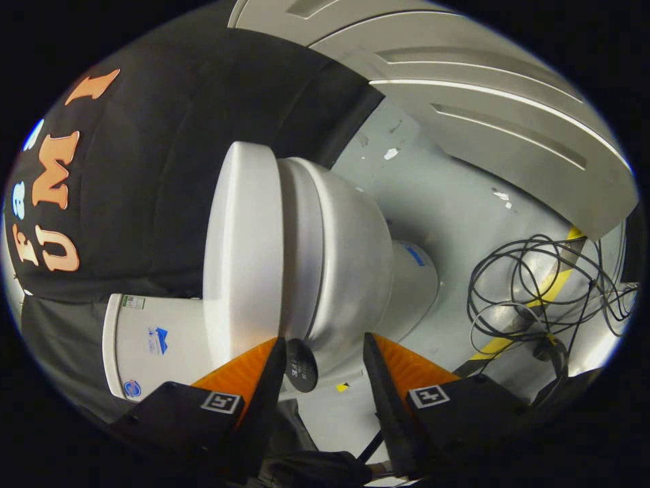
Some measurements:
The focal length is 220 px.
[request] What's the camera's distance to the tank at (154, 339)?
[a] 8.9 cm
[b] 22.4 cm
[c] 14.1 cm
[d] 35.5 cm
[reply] d
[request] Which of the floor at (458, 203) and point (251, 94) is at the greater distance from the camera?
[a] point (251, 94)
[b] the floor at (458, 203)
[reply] a
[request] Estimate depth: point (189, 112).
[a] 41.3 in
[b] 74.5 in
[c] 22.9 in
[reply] c
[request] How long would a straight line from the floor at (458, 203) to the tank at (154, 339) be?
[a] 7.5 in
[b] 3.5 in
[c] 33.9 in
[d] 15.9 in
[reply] c
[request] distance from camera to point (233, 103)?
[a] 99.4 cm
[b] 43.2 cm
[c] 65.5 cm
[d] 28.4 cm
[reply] c
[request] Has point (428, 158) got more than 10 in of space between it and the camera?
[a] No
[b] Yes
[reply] b
